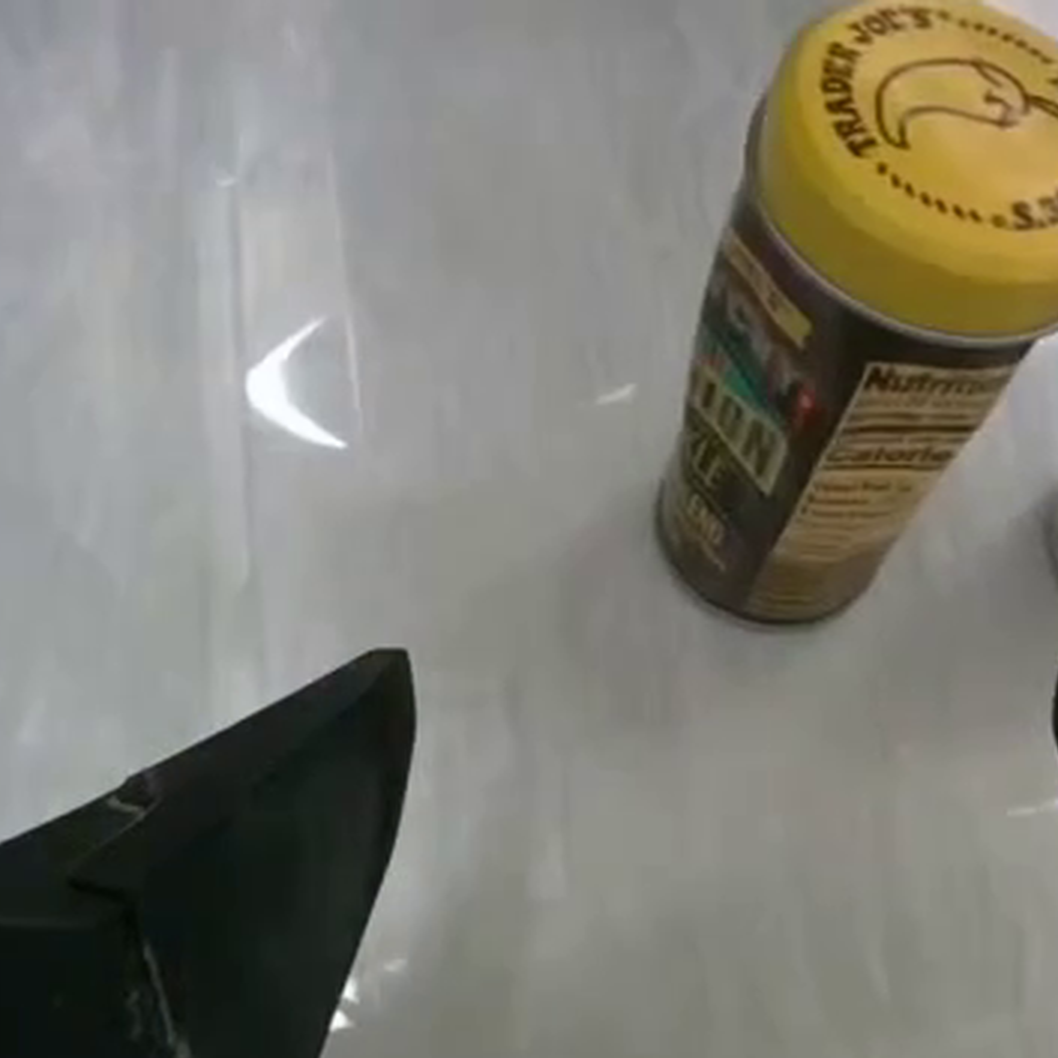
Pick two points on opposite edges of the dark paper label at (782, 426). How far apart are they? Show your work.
True size ≈ 4.0 cm
Endpoints: (690, 377), (917, 499)
Size in pixels = √((917 − 690)² + (499 − 377)²) = 258 px
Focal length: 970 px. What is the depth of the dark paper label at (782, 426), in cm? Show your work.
Distance from the camera = focal length × true size ÷ size in pixels = 970 × 4.0 ÷ 258 = 15.0 cm
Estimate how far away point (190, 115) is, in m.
0.245
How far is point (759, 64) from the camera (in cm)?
28.5
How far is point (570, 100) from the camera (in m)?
0.267
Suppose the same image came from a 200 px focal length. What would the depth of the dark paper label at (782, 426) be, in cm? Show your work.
Distance from the camera = focal length × true size ÷ size in pixels = 200 × 4.0 ÷ 258 = 3.1 cm
